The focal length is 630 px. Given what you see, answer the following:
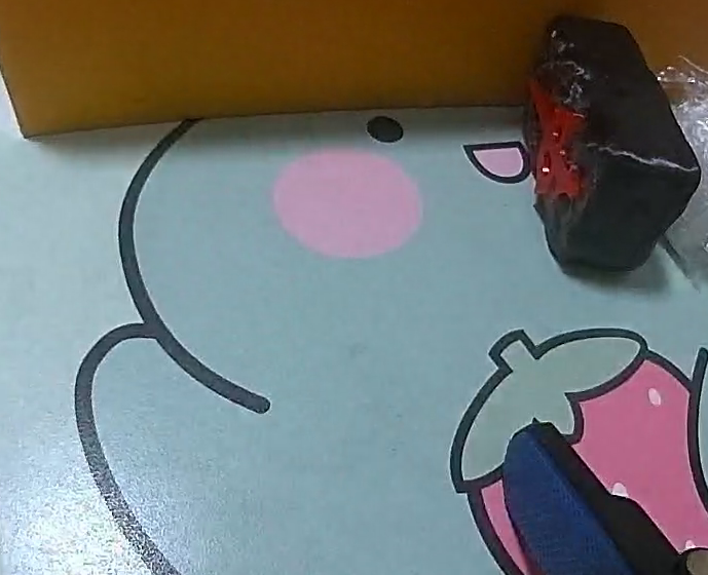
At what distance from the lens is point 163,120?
0.156 metres

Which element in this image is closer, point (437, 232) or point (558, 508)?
point (558, 508)

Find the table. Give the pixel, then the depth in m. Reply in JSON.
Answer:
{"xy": [35, 270], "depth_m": 0.127}

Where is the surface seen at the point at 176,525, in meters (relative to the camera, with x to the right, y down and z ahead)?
(-0.030, 0.043, 0.104)

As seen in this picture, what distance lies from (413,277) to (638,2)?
101 millimetres

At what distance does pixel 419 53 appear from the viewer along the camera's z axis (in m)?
0.154

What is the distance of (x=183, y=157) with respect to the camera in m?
0.150

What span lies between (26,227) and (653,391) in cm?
14.9

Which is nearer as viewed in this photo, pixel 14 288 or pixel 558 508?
pixel 558 508

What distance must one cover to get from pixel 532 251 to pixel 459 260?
0.020 metres

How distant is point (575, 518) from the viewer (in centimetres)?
9.0

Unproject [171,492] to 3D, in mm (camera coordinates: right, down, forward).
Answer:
(-32, 37, 107)

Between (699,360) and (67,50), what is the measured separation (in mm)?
168

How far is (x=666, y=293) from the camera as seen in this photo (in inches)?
5.86

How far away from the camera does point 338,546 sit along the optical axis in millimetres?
107

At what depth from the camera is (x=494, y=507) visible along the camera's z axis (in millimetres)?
114

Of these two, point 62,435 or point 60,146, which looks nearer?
point 62,435

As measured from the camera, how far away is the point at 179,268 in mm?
133
